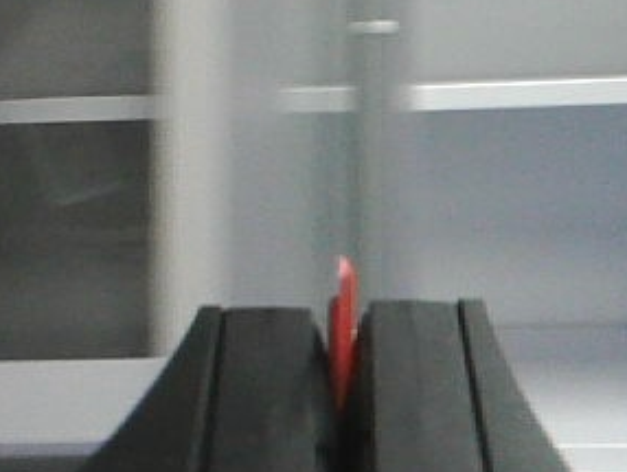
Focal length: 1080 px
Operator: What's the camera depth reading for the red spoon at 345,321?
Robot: 0.110 m
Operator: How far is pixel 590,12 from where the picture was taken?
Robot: 1.113 m
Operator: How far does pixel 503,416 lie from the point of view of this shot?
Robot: 0.094 m
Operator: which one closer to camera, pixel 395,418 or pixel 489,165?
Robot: pixel 395,418
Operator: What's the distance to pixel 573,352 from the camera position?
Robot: 1.059 m
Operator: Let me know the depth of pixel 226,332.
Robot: 0.105 m
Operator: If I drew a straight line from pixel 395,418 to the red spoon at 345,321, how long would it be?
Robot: 0.020 m
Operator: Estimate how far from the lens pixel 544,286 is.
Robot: 1.156 m
